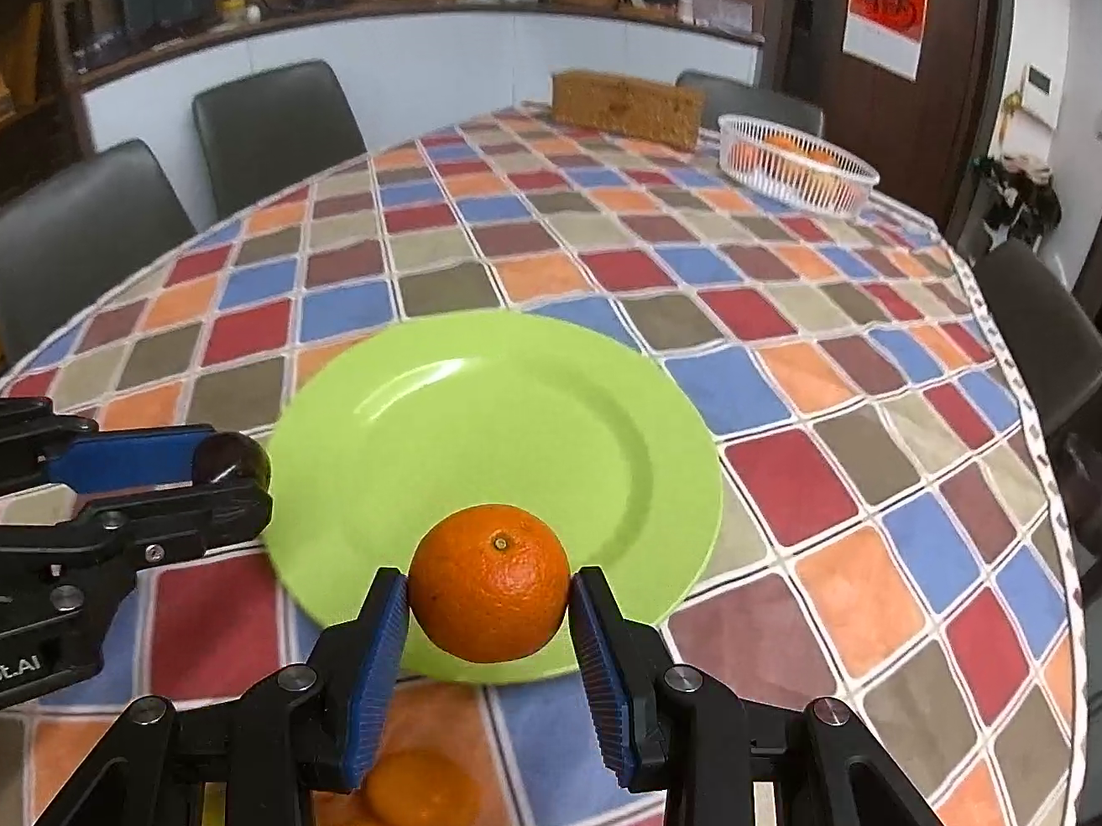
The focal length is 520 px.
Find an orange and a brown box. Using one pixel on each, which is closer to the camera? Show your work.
Orange: at (488, 580), depth ~ 11.2 cm
Brown box: at (595, 100), depth ~ 72.0 cm
Depths: 11.2 < 72.0
Answer: orange
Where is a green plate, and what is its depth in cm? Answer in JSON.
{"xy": [436, 418], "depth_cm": 27.6}
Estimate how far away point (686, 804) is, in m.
0.050
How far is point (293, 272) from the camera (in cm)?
40.7
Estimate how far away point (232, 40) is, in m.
0.743
